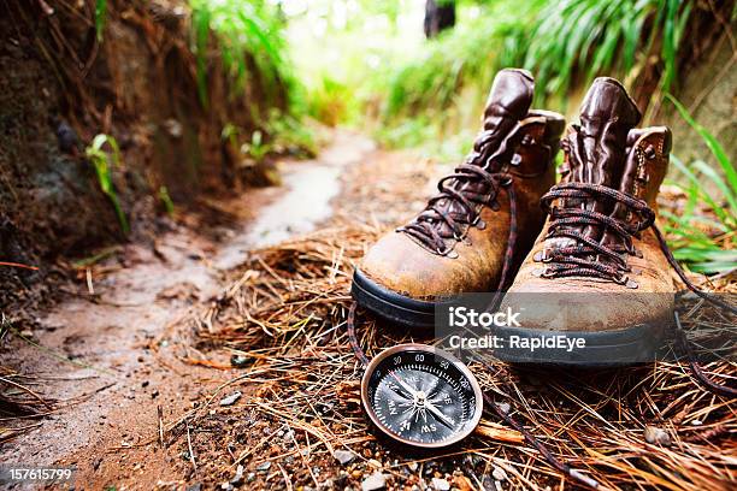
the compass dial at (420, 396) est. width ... 3 inches
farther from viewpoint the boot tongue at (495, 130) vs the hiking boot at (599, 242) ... the boot tongue
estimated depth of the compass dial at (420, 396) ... 11 inches
